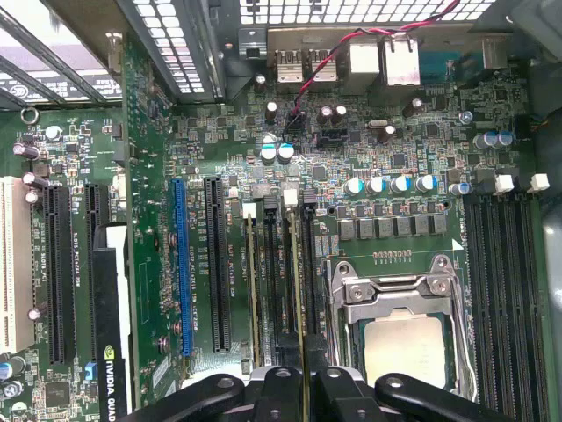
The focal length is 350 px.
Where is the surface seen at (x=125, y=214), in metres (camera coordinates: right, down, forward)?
(-0.082, -0.001, 0.184)

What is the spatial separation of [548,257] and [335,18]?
177 mm

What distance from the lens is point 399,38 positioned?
16.7cm

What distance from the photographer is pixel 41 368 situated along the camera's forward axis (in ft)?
0.585

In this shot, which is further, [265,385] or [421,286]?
[421,286]

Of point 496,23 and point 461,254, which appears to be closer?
point 496,23

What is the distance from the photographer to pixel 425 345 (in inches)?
7.26

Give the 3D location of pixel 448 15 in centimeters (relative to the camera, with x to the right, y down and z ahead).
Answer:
(7.7, -9.2, 15.7)

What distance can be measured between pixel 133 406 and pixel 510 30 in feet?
0.756

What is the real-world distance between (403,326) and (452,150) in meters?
0.103

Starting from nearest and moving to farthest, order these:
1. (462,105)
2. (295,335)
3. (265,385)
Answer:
(265,385)
(295,335)
(462,105)

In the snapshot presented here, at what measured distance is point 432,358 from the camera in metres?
0.185

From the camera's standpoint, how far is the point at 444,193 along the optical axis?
0.196m

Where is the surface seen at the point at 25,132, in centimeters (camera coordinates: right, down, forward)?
(-13.6, -4.5, 18.3)

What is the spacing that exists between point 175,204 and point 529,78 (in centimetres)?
21.5

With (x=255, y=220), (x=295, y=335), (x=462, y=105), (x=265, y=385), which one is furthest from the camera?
(x=462, y=105)

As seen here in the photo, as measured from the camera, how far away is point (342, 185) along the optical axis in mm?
192

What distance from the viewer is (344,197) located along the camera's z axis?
0.192m

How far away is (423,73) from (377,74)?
4.1cm

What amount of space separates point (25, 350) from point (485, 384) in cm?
24.8

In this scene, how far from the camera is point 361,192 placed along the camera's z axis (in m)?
0.193

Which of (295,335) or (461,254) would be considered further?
(461,254)

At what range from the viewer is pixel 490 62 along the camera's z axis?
176 millimetres
